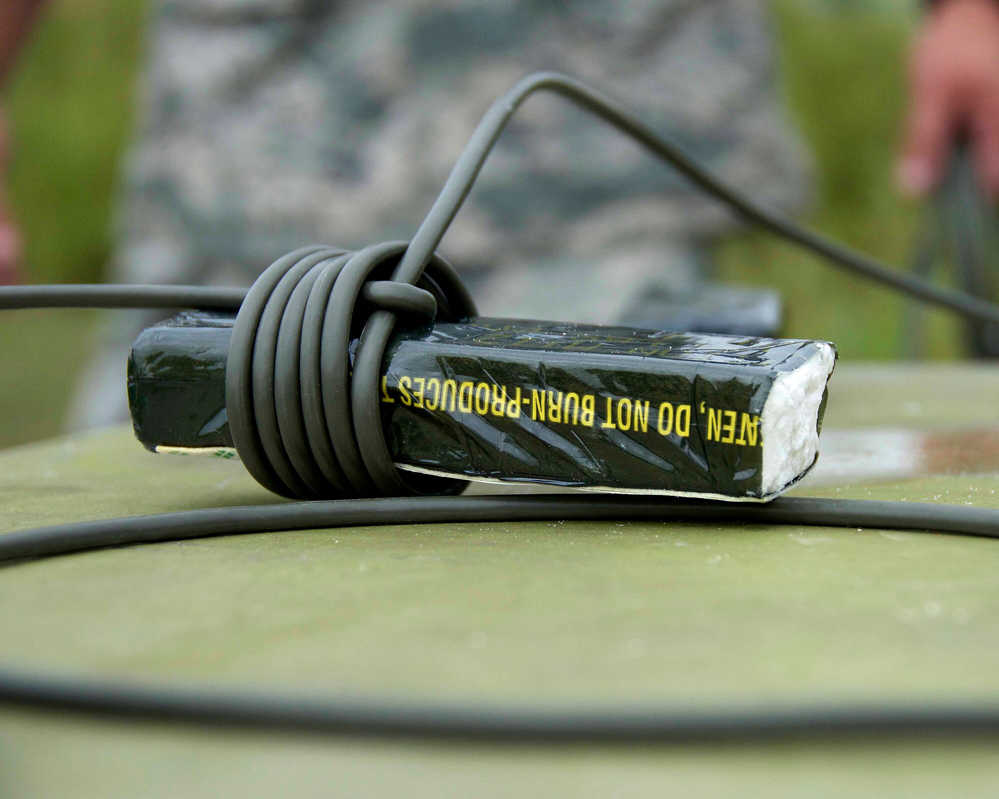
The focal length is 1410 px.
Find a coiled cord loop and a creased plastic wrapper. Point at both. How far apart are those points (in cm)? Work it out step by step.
Coiled cord loop: pixel (319, 375), depth ≈ 35.4 cm
Creased plastic wrapper: pixel (538, 401), depth ≈ 35.2 cm
Difference in the image plane ≈ 5.5 cm
Depth difference = 35.4 - 35.2 = 0.2 cm
Straight-line distance = √(difference in the image plane² + depth difference²) = √(5.5² + 0.2²) = 5.5 cm
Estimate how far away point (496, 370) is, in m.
0.354
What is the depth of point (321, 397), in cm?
35.4
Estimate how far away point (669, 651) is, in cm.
27.2
